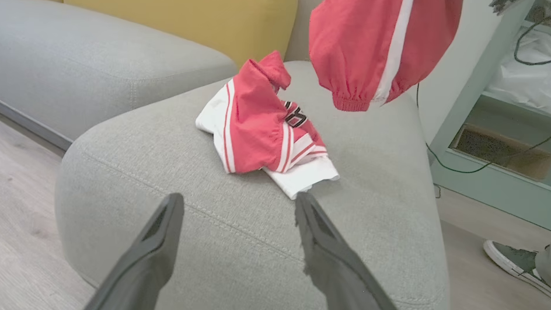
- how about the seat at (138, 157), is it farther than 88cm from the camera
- nope
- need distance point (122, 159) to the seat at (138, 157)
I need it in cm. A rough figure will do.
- roughly 2cm
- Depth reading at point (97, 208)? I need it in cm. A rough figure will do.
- roughly 35cm
